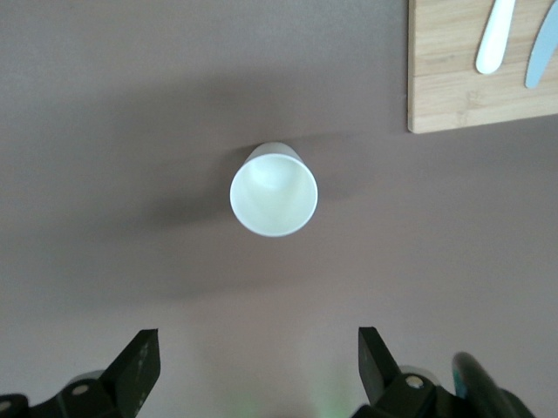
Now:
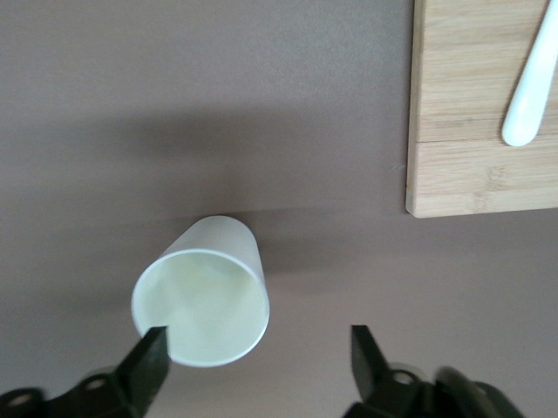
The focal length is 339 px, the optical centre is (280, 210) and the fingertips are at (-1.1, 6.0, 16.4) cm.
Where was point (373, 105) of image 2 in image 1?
[381, 51]
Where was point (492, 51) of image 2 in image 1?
[466, 3]
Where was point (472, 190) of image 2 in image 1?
[456, 109]
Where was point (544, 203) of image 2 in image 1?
[510, 116]
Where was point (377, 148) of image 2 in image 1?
[384, 83]
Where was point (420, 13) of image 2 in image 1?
out of view
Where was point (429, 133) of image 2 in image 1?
[422, 69]
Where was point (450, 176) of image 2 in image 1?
[439, 100]
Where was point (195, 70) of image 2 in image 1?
[251, 35]
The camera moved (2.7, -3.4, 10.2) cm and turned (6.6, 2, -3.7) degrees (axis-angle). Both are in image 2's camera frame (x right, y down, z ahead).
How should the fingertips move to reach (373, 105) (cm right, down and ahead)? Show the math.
Match in image 1: (381, 51)
Lens distortion: small
With the camera's turn undone = (381, 51) rotated by (-6.6, -2, 3.7) degrees = (372, 104)
Disparity in x = 372 - 373 = -1 px, too small to triangulate
Estimated depth ≈ 23.0 cm
Right of the camera = (x - centre x) · depth / focal length = (373 - 280) · 23.0 / 339 = 6.3 cm
Down from the camera = (y - centre y) · depth / focal length = (105 - 210) · 23.0 / 339 = -7.1 cm
Offset = (right, down, depth) - fingertips = (6.3, -7.1, 23.0) - (-1.1, 6.0, 16.4) = (7.4, -13.1, 6.6) cm
Is that point where the fingertips would close? no
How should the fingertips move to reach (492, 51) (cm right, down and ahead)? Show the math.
Match in image 1: (466, 3)
Lens distortion: small
With the camera's turn undone = (466, 3) rotated by (-6.6, -2, 3.7) degrees = (452, 67)
Disparity in x = 452 - 492 = -40 px
Pixels from centre = 452 - 280 = 172 px
Depth = (focal length · move right - pixels from centre · move ahead) / disparity = (339 · 2.7 - 172 · 10.2) / (-40) = (915.3 - 1754.4) / (-40) = -839.1 / (-40) = 21.0 cm
Right of the camera ≈ 13.3 cm
Down from the camera ≈ -9.9 cm
Offset = (right, down, depth) - fingertips = (13.3, -9.9, 21.0) - (-1.1, 6.0, 16.4) = (14.4, -15.9, 4.6) cm
Is that point where the fingertips would close? no
